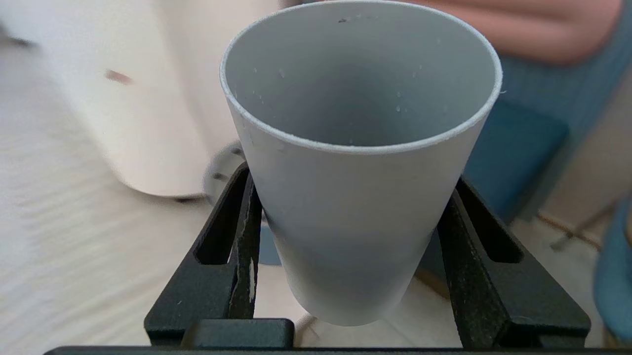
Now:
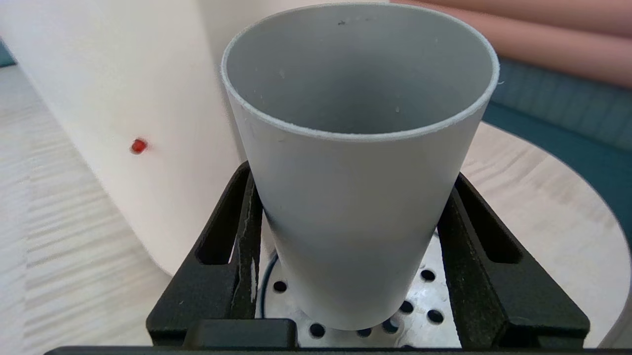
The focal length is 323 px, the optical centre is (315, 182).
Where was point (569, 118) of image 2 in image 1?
hidden
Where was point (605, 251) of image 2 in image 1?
hidden
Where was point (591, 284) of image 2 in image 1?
hidden
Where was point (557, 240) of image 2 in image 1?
hidden
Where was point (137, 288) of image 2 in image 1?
[114, 218]
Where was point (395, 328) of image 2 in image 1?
hidden
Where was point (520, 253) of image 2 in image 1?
on the gripper
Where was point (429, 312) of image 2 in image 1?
hidden
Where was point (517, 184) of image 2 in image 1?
hidden
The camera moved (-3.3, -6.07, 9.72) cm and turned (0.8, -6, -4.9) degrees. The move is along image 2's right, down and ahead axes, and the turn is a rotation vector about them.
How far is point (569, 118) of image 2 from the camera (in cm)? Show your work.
Same point in image 1: hidden, so can't triangulate
Depth ≈ 89.2 cm
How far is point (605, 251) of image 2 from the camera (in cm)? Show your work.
Same point in image 1: hidden, so can't triangulate
Depth ≈ 25.0 cm
